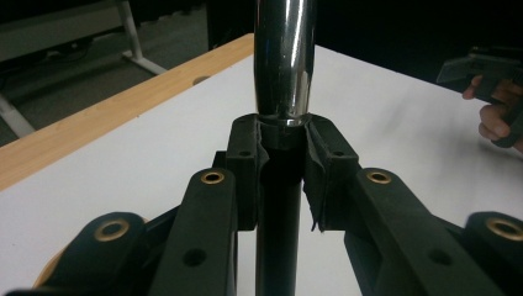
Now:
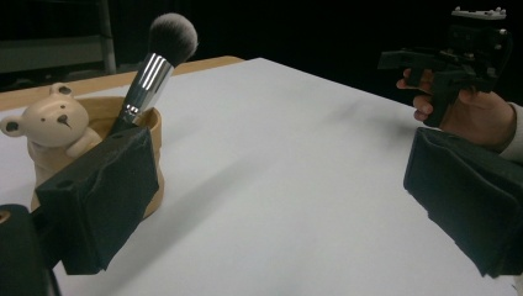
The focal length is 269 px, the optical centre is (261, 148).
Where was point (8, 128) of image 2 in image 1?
out of view
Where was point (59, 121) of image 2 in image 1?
out of view
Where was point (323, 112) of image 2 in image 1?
[363, 127]
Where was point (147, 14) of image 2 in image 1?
out of view
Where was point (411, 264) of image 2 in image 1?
out of view
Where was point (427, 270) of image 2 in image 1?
out of view
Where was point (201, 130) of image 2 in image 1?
hidden
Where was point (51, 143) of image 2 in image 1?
out of view
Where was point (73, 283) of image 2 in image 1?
out of view
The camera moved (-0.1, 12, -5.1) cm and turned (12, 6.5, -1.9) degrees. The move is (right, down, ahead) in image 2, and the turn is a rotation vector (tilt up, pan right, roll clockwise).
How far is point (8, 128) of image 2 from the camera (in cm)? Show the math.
Same point in image 1: out of view, so can't triangulate
Estimated depth ~ 12.5 cm
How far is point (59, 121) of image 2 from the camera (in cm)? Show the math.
Same point in image 1: out of view, so can't triangulate
Estimated depth ~ 12.9 cm
